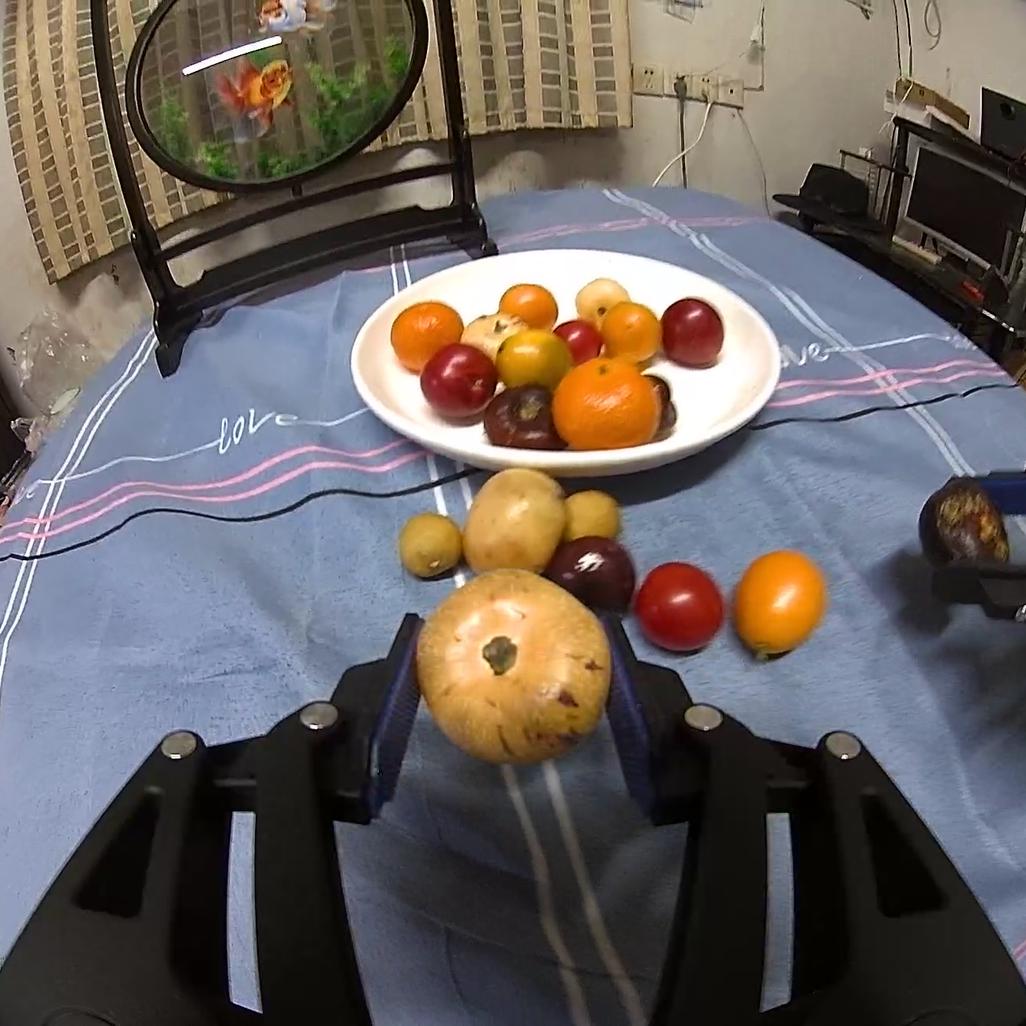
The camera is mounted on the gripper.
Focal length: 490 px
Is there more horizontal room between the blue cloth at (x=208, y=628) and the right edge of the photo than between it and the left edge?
yes
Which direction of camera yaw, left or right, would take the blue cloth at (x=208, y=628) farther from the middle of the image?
right
